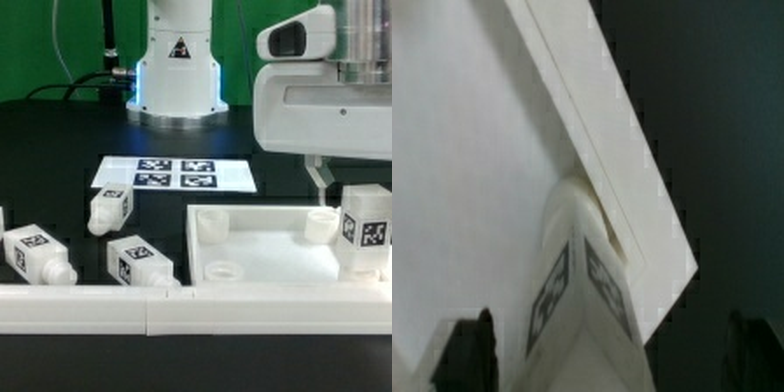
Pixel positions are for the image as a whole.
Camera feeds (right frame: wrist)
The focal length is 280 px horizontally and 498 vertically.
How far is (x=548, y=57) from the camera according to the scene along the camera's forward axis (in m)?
0.12

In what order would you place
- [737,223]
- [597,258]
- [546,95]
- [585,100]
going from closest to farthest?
[597,258], [585,100], [546,95], [737,223]

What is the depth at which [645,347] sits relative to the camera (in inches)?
7.16

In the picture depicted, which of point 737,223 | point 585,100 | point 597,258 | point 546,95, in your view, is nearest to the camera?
point 597,258

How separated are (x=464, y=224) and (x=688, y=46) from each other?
13.6 cm

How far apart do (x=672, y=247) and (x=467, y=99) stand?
11.4 cm

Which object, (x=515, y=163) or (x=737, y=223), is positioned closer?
(x=515, y=163)

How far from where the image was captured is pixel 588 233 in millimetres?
109

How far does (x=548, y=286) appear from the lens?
0.10m

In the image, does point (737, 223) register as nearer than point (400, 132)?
No

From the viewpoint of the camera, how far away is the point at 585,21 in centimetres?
12.0

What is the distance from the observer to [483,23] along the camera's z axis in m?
0.14

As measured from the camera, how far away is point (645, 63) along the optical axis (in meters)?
0.15

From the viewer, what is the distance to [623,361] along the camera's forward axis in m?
0.08

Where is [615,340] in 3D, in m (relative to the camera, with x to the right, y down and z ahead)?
(0.007, 0.024, 0.079)

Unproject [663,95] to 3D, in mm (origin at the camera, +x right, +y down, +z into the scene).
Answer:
(42, -31, 158)

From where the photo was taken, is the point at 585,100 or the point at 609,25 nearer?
the point at 585,100

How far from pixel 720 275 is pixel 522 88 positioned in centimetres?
13.9

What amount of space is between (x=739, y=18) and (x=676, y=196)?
0.217 ft

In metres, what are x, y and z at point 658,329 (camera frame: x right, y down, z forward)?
(0.045, 0.050, 0.181)

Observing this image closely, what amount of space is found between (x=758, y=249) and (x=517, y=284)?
154 millimetres

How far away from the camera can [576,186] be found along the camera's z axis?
0.14 meters

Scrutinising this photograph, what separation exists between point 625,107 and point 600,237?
0.04 m
